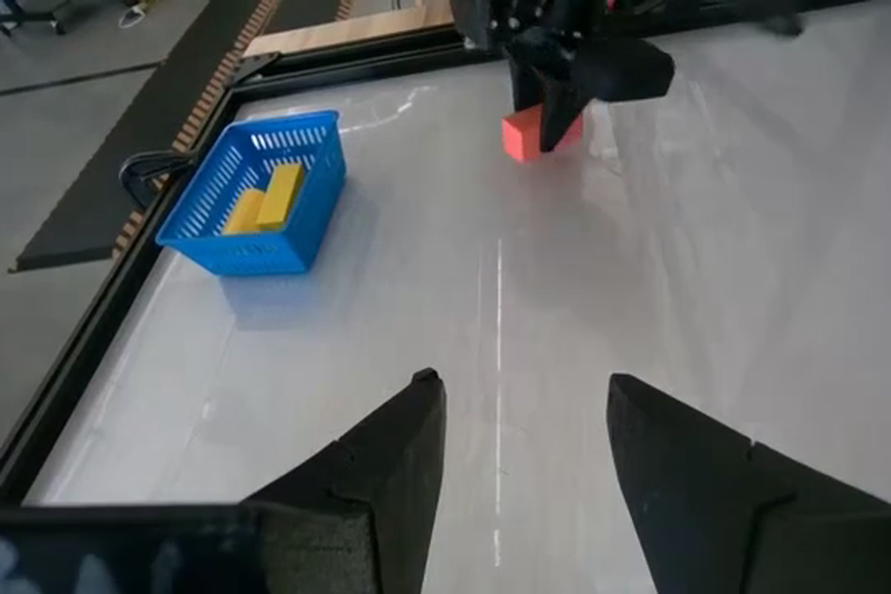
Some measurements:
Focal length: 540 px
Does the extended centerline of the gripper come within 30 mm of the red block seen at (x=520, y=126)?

no

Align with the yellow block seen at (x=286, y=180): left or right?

left

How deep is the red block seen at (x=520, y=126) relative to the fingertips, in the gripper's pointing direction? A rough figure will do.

~36 cm

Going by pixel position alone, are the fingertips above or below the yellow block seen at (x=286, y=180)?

below

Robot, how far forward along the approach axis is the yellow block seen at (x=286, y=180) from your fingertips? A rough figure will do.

~37 cm

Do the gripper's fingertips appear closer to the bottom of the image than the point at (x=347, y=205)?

yes

